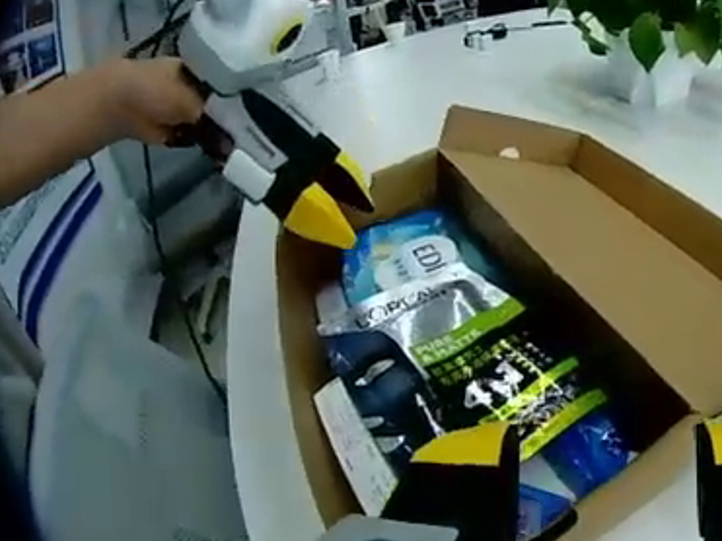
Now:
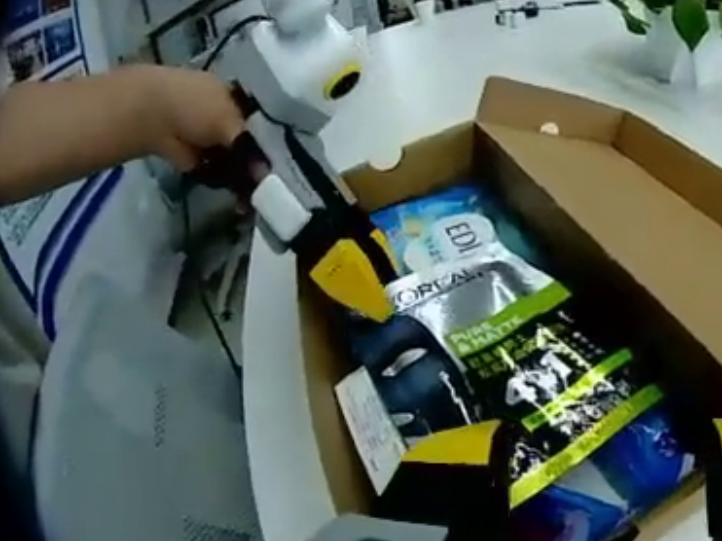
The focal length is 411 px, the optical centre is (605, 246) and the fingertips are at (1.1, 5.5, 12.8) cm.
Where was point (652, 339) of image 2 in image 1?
[602, 348]
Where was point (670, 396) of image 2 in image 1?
[613, 398]
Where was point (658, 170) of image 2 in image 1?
[613, 189]
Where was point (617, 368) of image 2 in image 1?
[565, 374]
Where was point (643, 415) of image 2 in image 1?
[588, 416]
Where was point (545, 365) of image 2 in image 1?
[500, 373]
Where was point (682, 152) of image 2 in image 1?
[635, 173]
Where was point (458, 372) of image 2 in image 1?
[422, 380]
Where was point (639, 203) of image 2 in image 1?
[591, 223]
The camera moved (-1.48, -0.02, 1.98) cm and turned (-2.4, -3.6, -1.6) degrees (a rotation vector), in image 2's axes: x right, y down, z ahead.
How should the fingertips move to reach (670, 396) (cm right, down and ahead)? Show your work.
In image 1: (613, 398)
Lens distortion: too large to triangulate
Depth: about 17.9 cm
Right of the camera: about 3.0 cm
Down from the camera: about 6.9 cm
Offset = (right, down, depth) - fingertips = (3.0, 6.9, 17.9) - (1.1, 5.5, 12.8) = (1.9, 1.4, 5.1) cm
Between the fingers? no
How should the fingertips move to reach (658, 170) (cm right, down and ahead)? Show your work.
In image 1: (613, 189)
Lens distortion: too large to triangulate
Depth: about 36.0 cm
Right of the camera: about 4.7 cm
Down from the camera: about -6.8 cm
Offset = (right, down, depth) - fingertips = (4.7, -6.8, 36.0) - (1.1, 5.5, 12.8) = (3.6, -12.3, 23.2) cm
Between the fingers? no
